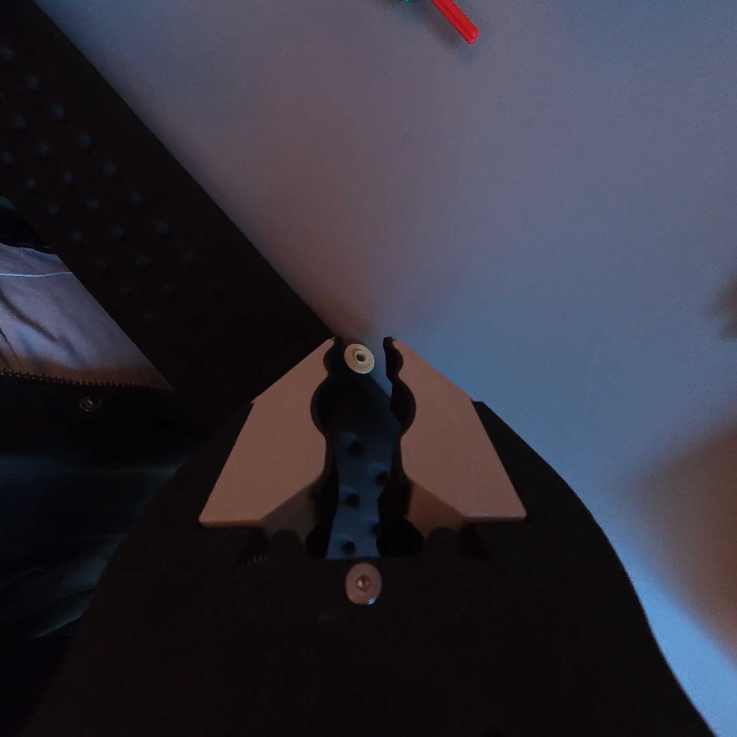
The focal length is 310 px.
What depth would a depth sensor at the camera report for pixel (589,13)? Its depth is about 0.119 m.
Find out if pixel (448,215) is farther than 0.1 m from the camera Yes.
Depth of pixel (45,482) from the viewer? Somewhere near 0.168 m.
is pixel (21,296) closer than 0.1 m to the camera No.
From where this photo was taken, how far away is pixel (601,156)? The depth is 0.127 m.
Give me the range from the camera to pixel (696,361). The camera is 0.133 m from pixel (696,361).
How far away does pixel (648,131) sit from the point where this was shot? About 0.122 m.
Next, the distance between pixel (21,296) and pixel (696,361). About 0.423 m, straight-line.
